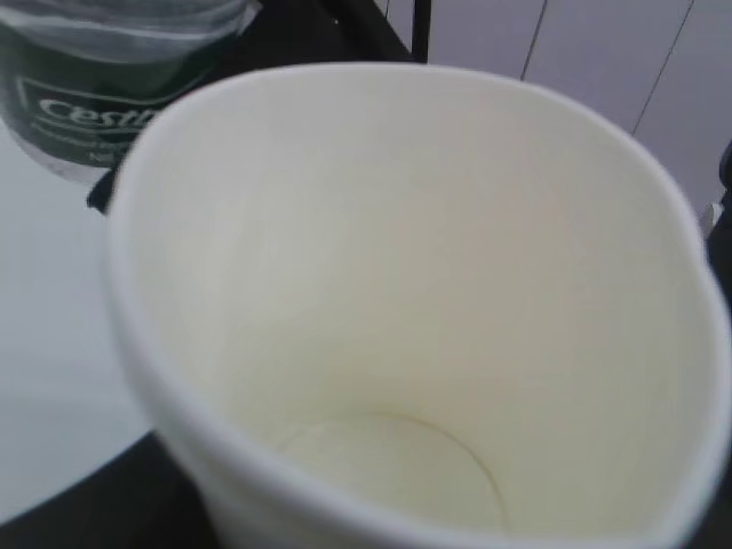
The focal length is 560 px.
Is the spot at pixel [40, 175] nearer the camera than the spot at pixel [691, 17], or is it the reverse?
the spot at pixel [40, 175]

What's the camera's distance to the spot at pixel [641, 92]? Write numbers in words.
one hundred eighteen centimetres

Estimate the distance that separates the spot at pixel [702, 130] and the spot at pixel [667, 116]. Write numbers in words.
nine centimetres

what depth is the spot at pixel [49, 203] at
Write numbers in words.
forty-eight centimetres

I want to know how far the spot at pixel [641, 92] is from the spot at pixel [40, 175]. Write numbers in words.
one hundred twelve centimetres

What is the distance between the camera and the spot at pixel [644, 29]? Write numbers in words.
one hundred eight centimetres

